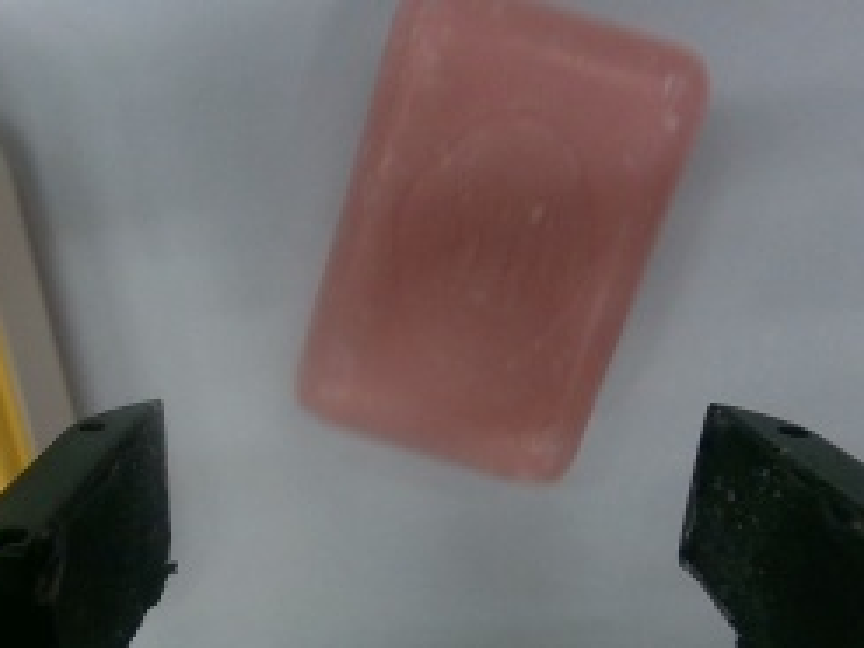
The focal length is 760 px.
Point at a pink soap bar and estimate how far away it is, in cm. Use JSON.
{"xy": [536, 113], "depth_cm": 12.0}
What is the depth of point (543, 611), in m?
0.173
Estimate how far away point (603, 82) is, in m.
0.118
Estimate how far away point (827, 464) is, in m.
0.082
